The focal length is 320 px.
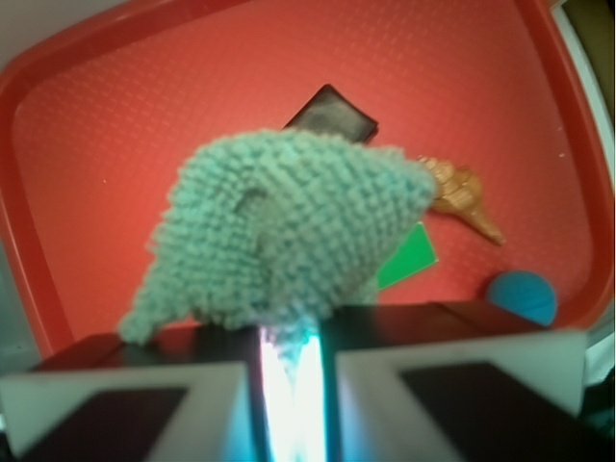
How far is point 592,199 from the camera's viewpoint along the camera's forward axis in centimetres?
20.1

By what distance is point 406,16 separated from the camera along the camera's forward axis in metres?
0.195

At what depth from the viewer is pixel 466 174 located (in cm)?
17.5

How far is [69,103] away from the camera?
196mm

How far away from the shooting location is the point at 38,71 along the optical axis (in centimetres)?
19.0

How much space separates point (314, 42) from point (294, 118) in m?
0.062

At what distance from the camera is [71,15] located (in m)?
0.187

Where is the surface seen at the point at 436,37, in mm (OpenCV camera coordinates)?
(93, -129, 196)

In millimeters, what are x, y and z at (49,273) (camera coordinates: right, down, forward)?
(-161, 25, 200)

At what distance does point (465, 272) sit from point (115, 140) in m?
0.241

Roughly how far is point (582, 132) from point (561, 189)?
4.1 cm

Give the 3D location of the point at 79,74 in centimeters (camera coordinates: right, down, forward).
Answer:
(-13.9, -10.5, 19.5)

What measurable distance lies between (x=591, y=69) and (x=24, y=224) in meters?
0.412

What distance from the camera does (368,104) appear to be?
7.78 inches

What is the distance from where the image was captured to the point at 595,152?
194mm

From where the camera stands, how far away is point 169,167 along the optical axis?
19.9 cm

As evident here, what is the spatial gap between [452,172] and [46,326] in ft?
0.869
